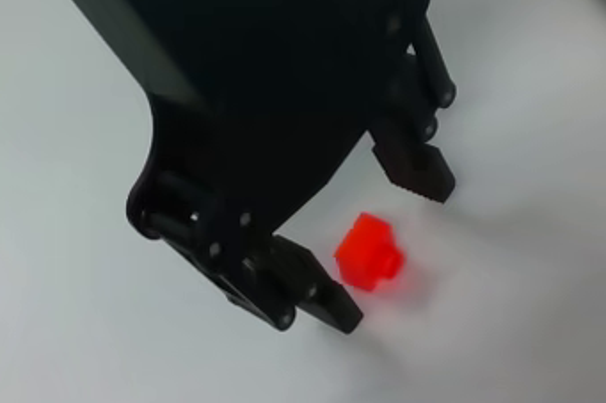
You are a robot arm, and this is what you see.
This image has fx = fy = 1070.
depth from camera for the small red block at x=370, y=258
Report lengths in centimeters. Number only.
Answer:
29
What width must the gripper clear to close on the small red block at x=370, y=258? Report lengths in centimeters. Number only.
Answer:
2
